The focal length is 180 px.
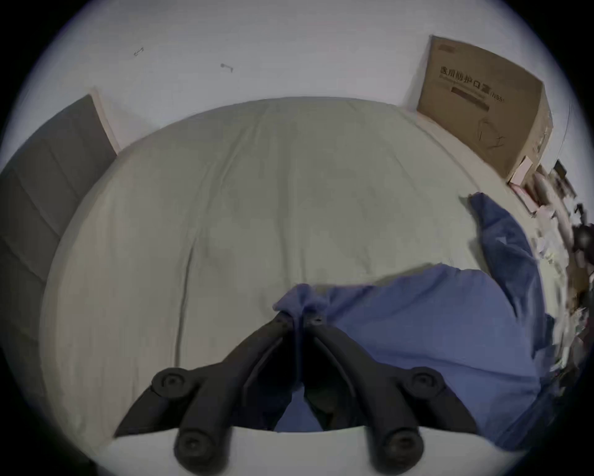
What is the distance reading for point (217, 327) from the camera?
11.8cm

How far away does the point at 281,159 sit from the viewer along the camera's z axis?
0.245 m

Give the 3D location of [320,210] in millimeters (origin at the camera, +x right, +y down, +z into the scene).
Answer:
(25, -30, 184)

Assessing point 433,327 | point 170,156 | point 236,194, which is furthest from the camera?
point 170,156

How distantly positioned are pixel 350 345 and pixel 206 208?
19.9 centimetres

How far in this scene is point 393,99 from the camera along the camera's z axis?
60.2 centimetres

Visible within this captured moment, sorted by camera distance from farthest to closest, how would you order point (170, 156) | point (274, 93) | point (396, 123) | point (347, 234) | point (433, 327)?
1. point (274, 93)
2. point (396, 123)
3. point (170, 156)
4. point (347, 234)
5. point (433, 327)

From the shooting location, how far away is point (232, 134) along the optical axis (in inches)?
12.65

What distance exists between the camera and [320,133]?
30.8 centimetres

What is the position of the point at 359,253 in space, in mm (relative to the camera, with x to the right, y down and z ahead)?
(57, 13, 154)

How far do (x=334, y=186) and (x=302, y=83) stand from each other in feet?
2.085

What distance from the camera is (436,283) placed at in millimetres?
129

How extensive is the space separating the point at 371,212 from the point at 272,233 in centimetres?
10.9

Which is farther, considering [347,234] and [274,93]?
[274,93]

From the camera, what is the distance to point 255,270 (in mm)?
146

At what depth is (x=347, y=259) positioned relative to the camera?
151mm

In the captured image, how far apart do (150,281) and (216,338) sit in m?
0.097

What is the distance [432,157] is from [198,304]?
18.39 inches

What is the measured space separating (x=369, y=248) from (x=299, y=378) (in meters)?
0.124

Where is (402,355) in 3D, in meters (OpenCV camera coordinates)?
(0.080, 0.089, 0.099)

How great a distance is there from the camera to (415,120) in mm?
474

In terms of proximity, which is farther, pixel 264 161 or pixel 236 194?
pixel 264 161
